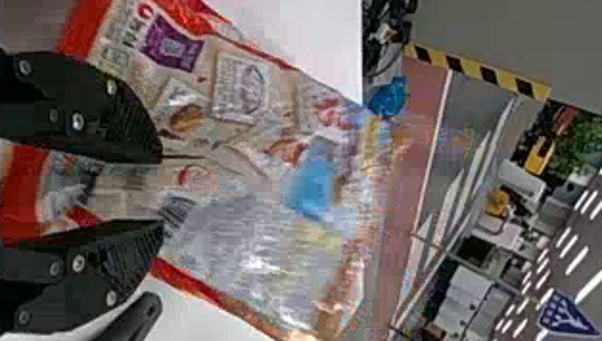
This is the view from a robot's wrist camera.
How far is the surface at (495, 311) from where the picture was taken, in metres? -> Roughly 11.12 m.
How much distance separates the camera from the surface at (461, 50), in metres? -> Roughly 2.21 m.
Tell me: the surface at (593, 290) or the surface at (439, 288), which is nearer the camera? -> The surface at (593, 290).
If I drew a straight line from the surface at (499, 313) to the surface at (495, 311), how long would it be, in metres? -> Roughly 0.22 m.
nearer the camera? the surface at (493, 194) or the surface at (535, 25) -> The surface at (535, 25).
